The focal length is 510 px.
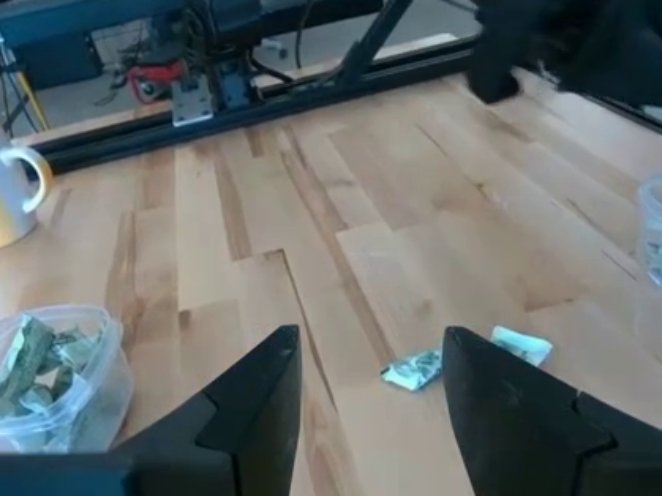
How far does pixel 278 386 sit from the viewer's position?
7.7 cm

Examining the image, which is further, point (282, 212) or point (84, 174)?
point (84, 174)

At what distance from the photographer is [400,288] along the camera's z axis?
358 millimetres

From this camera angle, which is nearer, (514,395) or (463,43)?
(514,395)

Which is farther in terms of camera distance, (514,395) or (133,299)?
(133,299)

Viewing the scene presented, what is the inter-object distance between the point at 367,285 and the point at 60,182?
1.391 feet

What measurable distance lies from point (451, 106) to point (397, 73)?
104 millimetres

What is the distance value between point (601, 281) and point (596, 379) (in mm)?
83

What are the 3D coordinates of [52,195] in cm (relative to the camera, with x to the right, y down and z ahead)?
(-31.3, -5.9, 57.1)

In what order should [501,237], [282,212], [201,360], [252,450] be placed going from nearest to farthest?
[252,450], [201,360], [501,237], [282,212]

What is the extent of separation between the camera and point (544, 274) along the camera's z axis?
1.142ft

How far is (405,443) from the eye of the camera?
0.26 metres

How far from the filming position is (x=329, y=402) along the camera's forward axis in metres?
0.29

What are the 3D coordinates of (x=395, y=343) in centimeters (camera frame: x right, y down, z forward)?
(4.0, 5.9, 31.7)

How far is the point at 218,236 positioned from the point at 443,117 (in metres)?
0.29

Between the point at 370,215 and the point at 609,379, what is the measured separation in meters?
0.22

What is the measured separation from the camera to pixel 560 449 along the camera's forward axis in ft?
0.20

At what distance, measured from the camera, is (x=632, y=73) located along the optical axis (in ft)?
0.93

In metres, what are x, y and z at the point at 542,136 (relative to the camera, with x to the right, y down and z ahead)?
(0.208, -0.109, 0.505)

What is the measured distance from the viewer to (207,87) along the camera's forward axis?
0.67 meters

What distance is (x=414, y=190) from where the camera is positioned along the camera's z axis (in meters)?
0.46

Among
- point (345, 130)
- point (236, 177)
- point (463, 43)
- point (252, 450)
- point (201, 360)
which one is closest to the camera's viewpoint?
point (252, 450)

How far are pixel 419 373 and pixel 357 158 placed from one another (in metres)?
0.28
